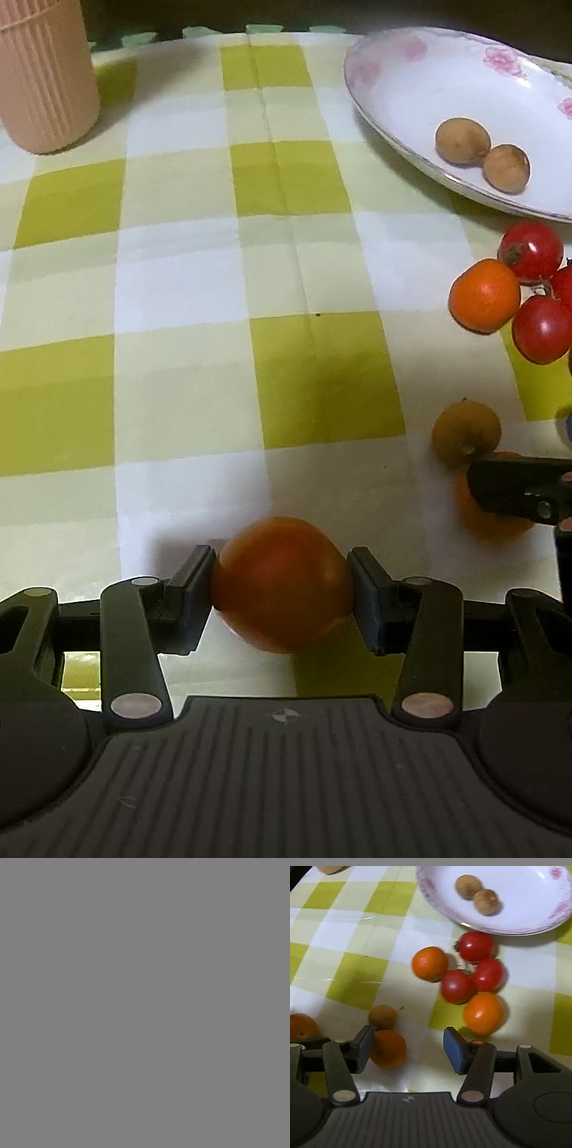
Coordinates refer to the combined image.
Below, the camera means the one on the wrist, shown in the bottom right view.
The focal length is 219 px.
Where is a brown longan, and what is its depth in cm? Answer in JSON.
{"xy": [383, 1017], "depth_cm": 18.4}
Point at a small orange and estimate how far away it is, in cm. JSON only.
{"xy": [389, 1048], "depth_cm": 16.1}
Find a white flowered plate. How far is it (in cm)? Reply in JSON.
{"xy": [538, 874], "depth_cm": 21.0}
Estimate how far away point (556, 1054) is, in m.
0.149
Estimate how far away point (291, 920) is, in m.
0.280
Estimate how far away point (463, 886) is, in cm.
20.5
